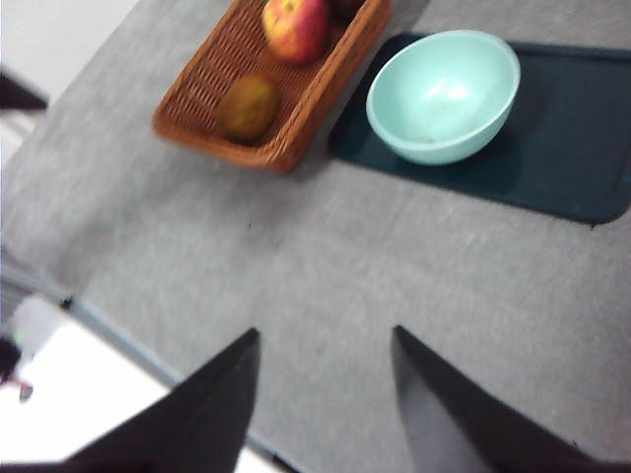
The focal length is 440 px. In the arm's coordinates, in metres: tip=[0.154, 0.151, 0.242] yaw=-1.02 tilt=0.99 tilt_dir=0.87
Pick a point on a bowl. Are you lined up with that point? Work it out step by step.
Bowl: at (441, 98)
Going straight down, the gripper lands at: (465, 439)
Error right in the image ≈ 0.027 m (measured in the arm's xy plane; from this camera angle, the point appears left of the landing spot)
Error up in the image ≈ 0.290 m
Image right, in the arm's axes = (cos(yaw), sin(yaw)) = (cos(-1.02), sin(-1.02)) = (0.523, -0.852)
Image up, in the arm's axes = (-sin(yaw), cos(yaw)) = (0.852, 0.523)
Move = error right × image right + error up × image up = 0.027 × (0.523, -0.852) + 0.290 × (0.852, 0.523) = (0.261, 0.129) m
Goal = tip + move = (0.154, 0.151) + (0.261, 0.129) = (0.415, 0.280) m
Distance to move = √(0.261² + 0.129²) = 0.291 m
Lined up (within 0.02 m)? 0.291 ≥ 0.02, so no
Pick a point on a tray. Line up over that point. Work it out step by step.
Tray: at (557, 160)
Going straight down, the gripper lands at: (465, 439)
Error right in the image ≈ 0.104 m
Error up in the image ≈ 0.200 m
Image right, in the arm's axes = (cos(yaw), sin(yaw)) = (cos(-1.02), sin(-1.02)) = (0.523, -0.852)
Image up, in the arm's axes = (-sin(yaw), cos(yaw)) = (0.852, 0.523)
Move = error right × image right + error up × image up = 0.104 × (0.523, -0.852) + 0.200 × (0.852, 0.523) = (0.225, 0.016) m
Goal = tip + move = (0.154, 0.151) + (0.225, 0.016) = (0.379, 0.167) m
Distance to move = √(0.225² + 0.016²) = 0.226 m
Already lined up (within 0.02 m)? 0.226 ≥ 0.02, so no
